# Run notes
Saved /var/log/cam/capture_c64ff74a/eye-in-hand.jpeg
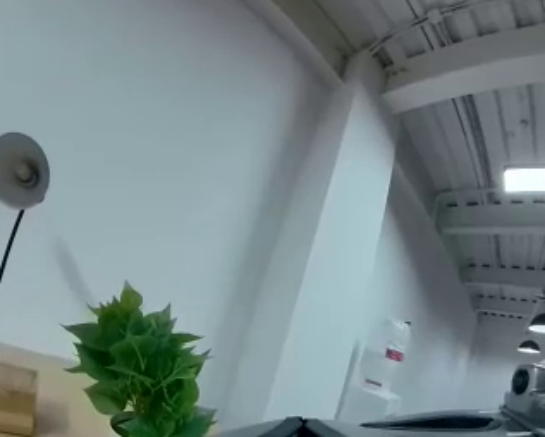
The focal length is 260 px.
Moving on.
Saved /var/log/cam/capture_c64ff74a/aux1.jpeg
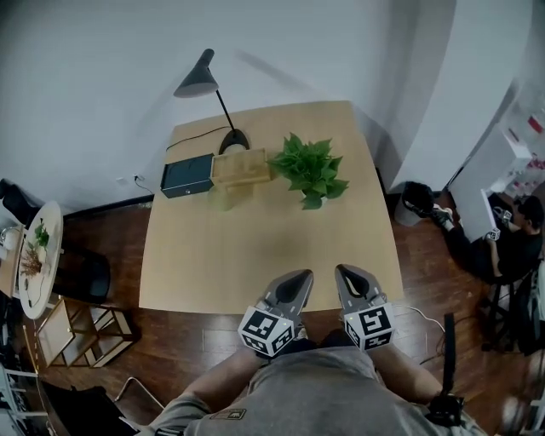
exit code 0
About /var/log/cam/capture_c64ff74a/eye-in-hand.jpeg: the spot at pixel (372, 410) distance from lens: 1.06 m
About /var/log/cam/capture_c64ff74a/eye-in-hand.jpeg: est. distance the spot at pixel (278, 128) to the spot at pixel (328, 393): 1.33 m
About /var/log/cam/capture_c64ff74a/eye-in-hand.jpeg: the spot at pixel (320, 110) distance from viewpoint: 1.58 m
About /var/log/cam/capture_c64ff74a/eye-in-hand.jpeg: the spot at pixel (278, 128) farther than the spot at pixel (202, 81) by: 0.24 m
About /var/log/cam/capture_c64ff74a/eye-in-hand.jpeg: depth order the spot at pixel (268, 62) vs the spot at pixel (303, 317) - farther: The spot at pixel (268, 62)
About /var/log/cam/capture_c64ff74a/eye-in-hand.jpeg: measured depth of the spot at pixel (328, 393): 1.01 m
